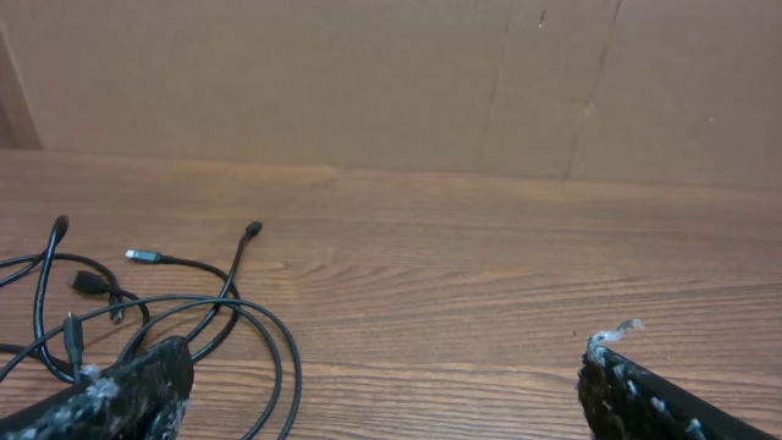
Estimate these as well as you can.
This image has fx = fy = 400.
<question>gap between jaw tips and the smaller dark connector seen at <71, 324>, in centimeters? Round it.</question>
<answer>26</answer>
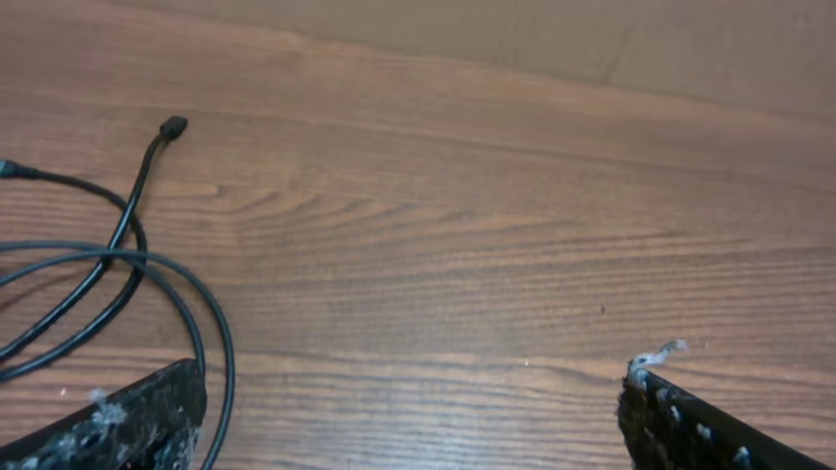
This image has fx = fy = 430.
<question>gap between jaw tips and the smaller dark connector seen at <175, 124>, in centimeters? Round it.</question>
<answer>31</answer>
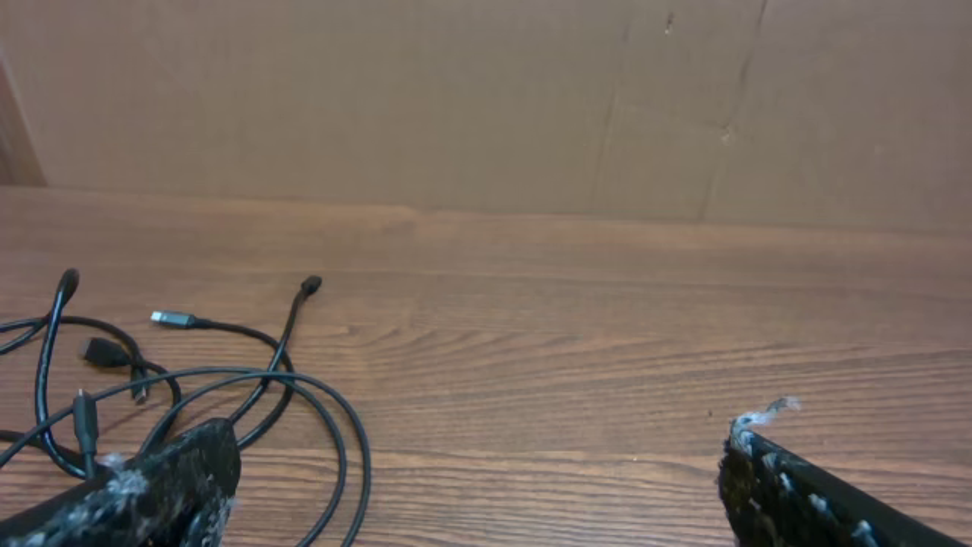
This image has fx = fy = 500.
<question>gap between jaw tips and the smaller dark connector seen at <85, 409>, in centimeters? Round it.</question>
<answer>26</answer>
